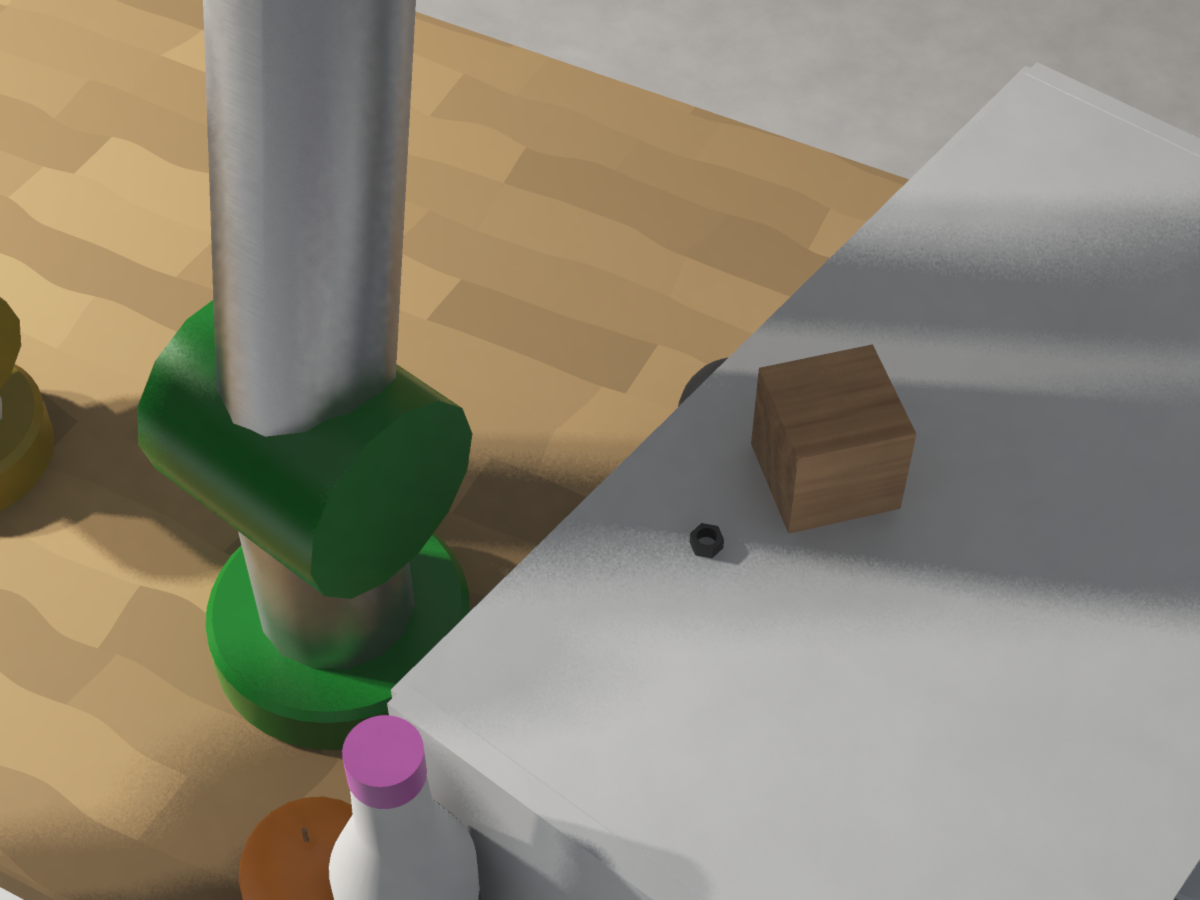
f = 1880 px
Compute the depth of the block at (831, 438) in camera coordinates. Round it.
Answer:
Roughly 78cm
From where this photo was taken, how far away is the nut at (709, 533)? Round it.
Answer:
Roughly 81cm
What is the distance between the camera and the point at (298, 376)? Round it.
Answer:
Roughly 78cm
